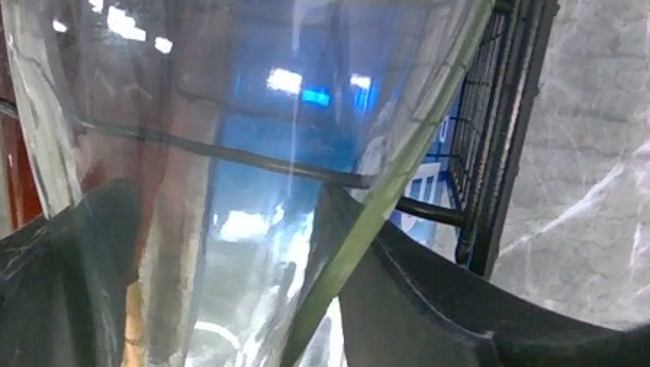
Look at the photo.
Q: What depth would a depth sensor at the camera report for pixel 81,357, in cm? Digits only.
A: 11.5
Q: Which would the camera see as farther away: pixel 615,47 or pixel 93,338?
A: pixel 615,47
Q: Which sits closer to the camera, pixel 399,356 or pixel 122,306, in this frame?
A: pixel 399,356
